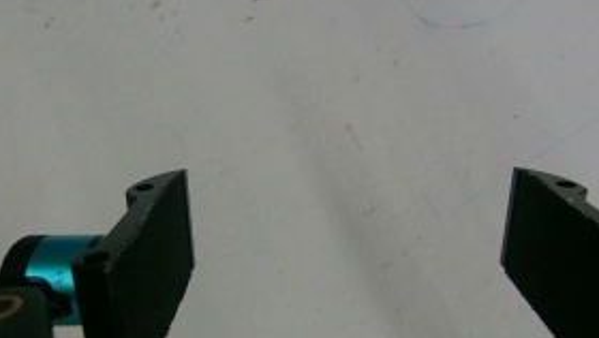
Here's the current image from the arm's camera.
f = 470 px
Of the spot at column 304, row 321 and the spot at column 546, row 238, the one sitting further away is the spot at column 304, row 321.
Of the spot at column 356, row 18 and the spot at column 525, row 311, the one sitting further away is the spot at column 356, row 18.
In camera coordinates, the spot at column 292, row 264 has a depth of 23 cm.
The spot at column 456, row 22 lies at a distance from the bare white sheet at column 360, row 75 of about 6 cm.
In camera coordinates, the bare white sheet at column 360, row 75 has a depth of 24 cm.
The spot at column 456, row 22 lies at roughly 24 cm from the camera.
